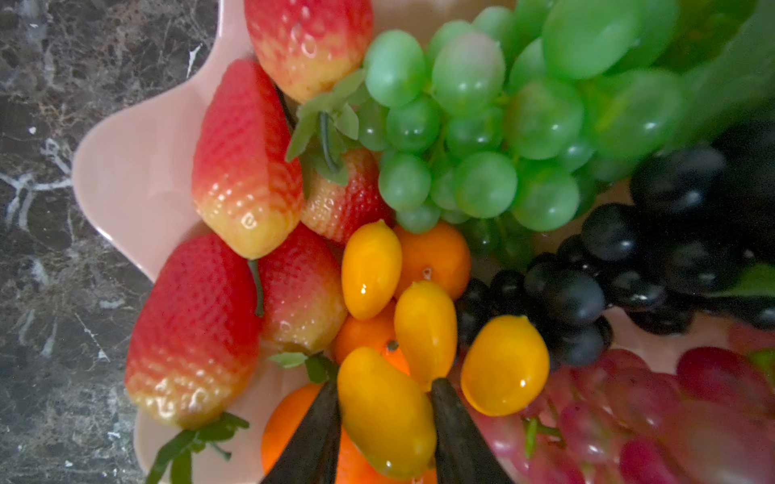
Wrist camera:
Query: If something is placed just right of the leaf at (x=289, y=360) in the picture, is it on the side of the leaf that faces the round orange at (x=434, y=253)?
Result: yes
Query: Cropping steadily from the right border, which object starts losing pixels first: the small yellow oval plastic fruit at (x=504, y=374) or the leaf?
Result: the small yellow oval plastic fruit
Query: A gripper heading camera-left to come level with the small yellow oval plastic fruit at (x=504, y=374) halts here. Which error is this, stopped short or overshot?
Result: overshot
